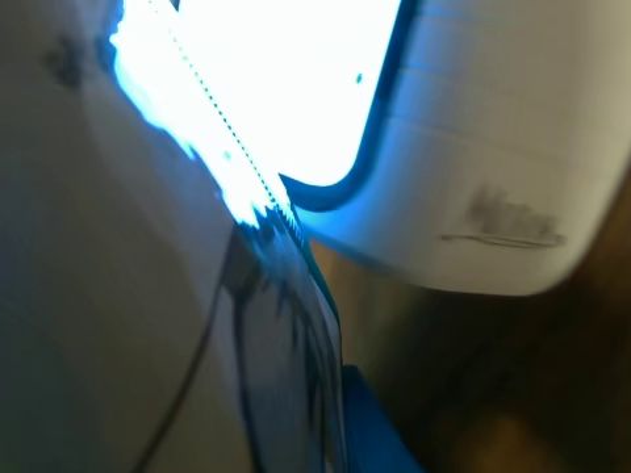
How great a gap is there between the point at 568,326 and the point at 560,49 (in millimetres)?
76

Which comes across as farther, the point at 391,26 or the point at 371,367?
the point at 371,367

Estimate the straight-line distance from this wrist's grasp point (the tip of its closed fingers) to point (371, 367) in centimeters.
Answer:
9.8

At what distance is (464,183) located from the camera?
9.0 cm

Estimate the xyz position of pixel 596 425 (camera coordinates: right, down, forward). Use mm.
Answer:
(76, 51, 113)

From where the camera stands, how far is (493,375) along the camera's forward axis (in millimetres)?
139

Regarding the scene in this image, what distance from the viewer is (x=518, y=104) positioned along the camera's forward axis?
0.087m

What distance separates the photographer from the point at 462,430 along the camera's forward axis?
147mm

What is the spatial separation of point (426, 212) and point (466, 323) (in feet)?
0.237

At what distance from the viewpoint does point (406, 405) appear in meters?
0.168

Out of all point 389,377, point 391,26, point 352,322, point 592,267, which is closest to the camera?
point 391,26

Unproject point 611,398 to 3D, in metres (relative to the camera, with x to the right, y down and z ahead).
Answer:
(0.078, 0.043, 0.111)

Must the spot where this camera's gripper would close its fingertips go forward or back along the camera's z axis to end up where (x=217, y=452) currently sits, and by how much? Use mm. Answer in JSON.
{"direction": "back", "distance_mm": 41}

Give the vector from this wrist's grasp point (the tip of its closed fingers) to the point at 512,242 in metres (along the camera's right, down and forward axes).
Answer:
(0.047, -0.032, 0.006)

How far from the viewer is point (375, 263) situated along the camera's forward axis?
10.0cm

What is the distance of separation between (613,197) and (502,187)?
0.042m

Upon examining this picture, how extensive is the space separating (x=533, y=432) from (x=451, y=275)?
0.221 feet

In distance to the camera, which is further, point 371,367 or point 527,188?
point 371,367

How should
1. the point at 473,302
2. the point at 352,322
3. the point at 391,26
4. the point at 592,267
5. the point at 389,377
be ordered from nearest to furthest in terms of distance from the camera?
1. the point at 391,26
2. the point at 592,267
3. the point at 473,302
4. the point at 389,377
5. the point at 352,322

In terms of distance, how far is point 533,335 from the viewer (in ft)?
0.421

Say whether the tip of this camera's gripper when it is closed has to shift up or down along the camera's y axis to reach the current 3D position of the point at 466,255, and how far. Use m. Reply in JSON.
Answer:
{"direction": "up", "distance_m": 0.029}

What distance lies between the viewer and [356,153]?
98 mm

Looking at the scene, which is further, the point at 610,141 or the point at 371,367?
the point at 371,367

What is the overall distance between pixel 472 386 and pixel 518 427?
0.019 metres

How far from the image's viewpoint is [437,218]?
0.093 m

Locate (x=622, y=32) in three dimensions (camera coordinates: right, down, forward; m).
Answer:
(0.064, -0.043, 0.087)
